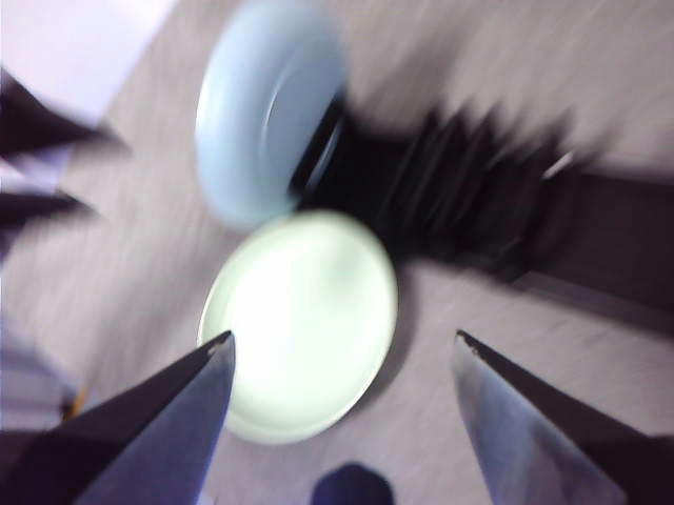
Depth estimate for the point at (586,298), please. 327 millimetres
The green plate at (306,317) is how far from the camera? 434 millimetres
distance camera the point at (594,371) 312 millimetres
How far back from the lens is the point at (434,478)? 334 millimetres
